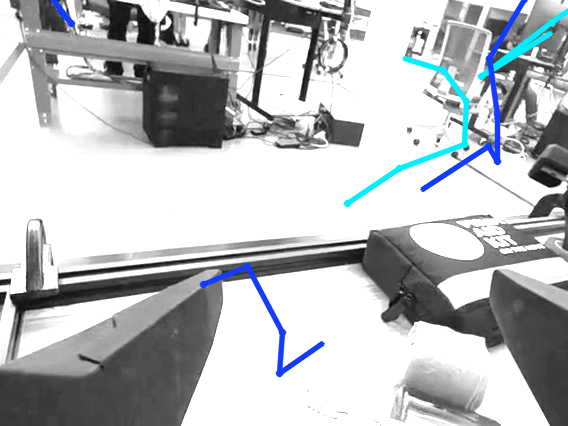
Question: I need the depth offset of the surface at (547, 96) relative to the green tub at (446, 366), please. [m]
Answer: Estimated 4.10 m.

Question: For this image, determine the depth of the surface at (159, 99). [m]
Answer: Its depth is about 2.55 m.

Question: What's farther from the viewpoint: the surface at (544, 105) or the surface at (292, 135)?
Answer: The surface at (544, 105) is further away.

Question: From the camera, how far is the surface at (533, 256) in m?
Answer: About 0.33 m from the camera.

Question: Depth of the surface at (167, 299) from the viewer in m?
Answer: 0.09 m, roughly.

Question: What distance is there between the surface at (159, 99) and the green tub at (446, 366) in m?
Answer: My estimate is 2.61 m.

